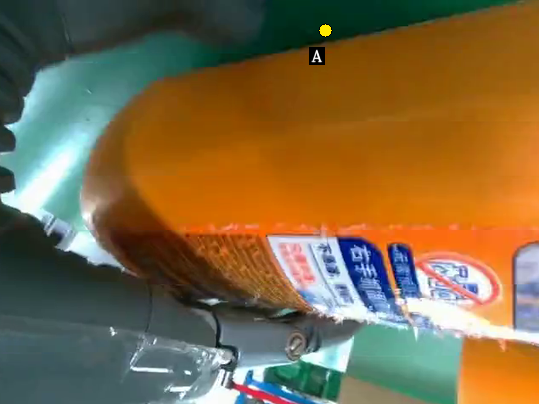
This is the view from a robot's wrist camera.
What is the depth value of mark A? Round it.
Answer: 10 centimetres
